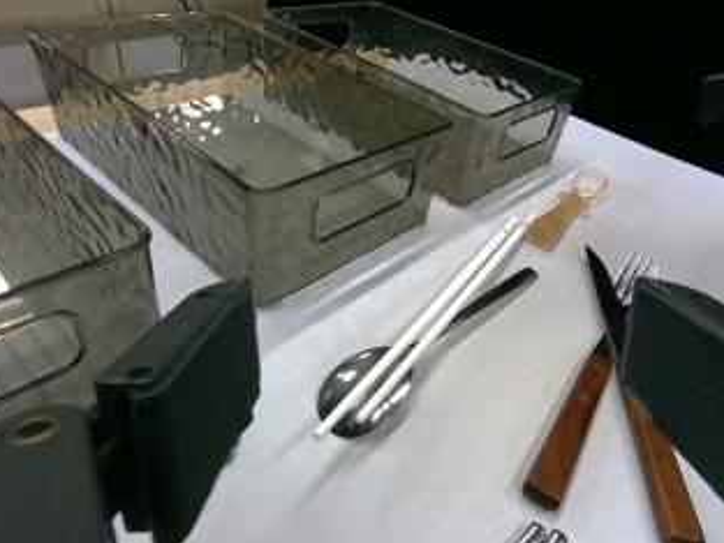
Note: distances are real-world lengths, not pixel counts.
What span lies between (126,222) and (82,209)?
51 mm

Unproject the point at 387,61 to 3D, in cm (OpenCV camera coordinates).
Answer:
(3.0, -24.0, 56.9)

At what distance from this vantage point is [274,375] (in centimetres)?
24.9

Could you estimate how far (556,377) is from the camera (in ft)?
0.866

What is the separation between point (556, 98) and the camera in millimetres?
397

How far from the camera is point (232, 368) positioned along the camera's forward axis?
8.6cm

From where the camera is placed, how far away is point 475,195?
38.7 centimetres

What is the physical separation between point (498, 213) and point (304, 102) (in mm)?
182

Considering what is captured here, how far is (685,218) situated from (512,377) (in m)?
0.274

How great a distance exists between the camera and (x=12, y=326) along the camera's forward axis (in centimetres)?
17.7

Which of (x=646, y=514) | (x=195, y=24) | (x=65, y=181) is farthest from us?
(x=195, y=24)

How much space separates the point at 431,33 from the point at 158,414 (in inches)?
20.92

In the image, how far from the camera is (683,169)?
488mm

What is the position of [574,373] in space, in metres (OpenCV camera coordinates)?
(0.117, 0.056, 0.267)

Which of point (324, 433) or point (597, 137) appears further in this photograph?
point (597, 137)

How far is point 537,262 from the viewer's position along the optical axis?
343 mm

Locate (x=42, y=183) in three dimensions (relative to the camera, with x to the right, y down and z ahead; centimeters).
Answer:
(-16.7, -4.6, 27.7)

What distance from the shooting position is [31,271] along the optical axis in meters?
0.283

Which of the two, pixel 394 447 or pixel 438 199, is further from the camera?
pixel 438 199

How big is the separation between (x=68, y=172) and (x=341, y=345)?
15.2 centimetres

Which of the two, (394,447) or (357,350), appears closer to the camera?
(394,447)

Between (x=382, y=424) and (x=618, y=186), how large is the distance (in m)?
0.347

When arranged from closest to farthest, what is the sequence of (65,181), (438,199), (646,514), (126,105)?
(646,514) → (65,181) → (126,105) → (438,199)
